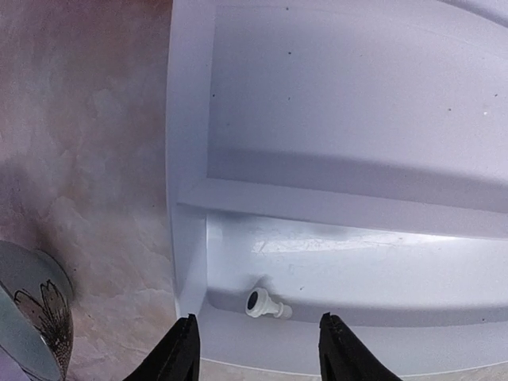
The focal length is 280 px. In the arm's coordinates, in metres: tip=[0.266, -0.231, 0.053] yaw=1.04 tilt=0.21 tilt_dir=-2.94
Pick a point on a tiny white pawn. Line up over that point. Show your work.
Tiny white pawn: at (264, 304)
Going straight down, the gripper lands at: (270, 263)
Offset right in the image ~ -0.002 m
Offset up in the image ~ -0.020 m
Image right, in the arm's axes = (cos(yaw), sin(yaw)) = (cos(1.04), sin(1.04)) = (0.506, 0.862)
Image up, in the arm's axes = (-sin(yaw), cos(yaw)) = (-0.862, 0.506)
Move = offset right * image right + offset up * image up = -0.002 * (0.506, 0.862) + (-0.020) * (-0.862, 0.506) = (0.016, -0.012) m
Goal = tip + move = (0.266, -0.231) + (0.016, -0.012) = (0.282, -0.243) m
Distance to move = sqrt(0.016**2 + (-0.012)**2) = 0.02000 m
Already lined up (within 0.02 m)? 0.02000 >= 0.02, so no
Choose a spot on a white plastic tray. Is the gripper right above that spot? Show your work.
White plastic tray: at (190, 198)
Going straight down, the gripper lands at: (270, 263)
Offset right in the image ~ -0.030 m
Offset up in the image ~ 0.040 m
Image right, in the arm's axes = (cos(yaw), sin(yaw)) = (cos(1.04), sin(1.04)) = (0.506, 0.862)
Image up, in the arm's axes = (-sin(yaw), cos(yaw)) = (-0.862, 0.506)
Move = offset right * image right + offset up * image up = -0.030 * (0.506, 0.862) + 0.040 * (-0.862, 0.506) = (-0.050, -0.006) m
Goal = tip + move = (0.266, -0.231) + (-0.050, -0.006) = (0.216, -0.237) m
Distance to move = sqrt((-0.050)**2 + (-0.006)**2) = 0.050 m
Lined up (within 0.02 m)? 0.050 >= 0.02, so no
